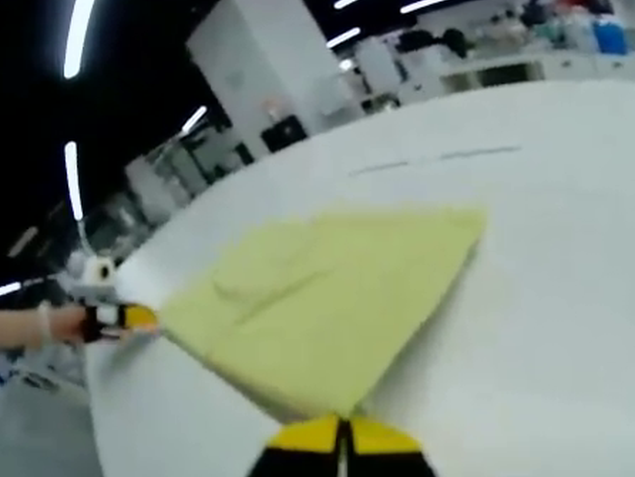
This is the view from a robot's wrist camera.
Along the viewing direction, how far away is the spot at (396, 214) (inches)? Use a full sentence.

The z-distance from the camera to the spot at (396, 214) is 11.9 inches.

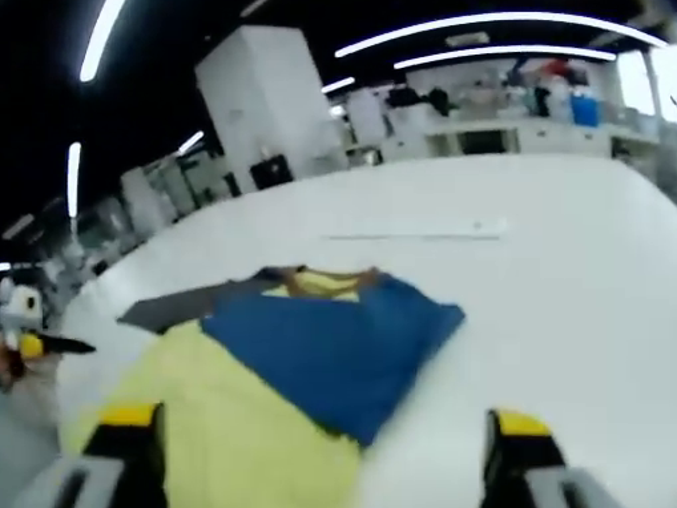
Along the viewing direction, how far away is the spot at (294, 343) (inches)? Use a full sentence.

The z-distance from the camera to the spot at (294, 343) is 10.2 inches.

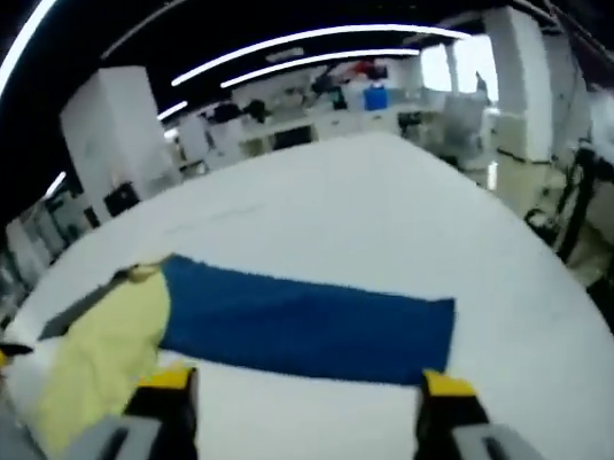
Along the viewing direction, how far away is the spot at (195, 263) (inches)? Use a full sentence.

The z-distance from the camera to the spot at (195, 263) is 14.1 inches.

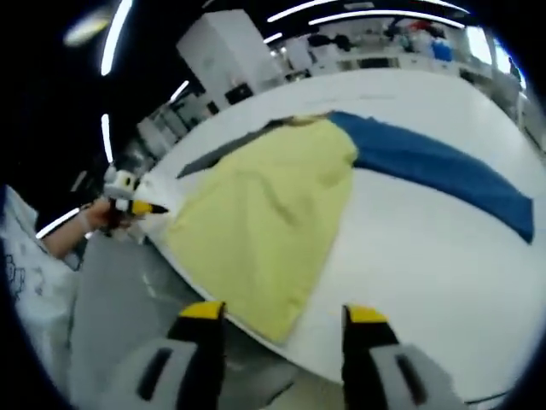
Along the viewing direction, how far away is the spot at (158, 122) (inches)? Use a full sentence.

The z-distance from the camera to the spot at (158, 122) is 166.0 inches.

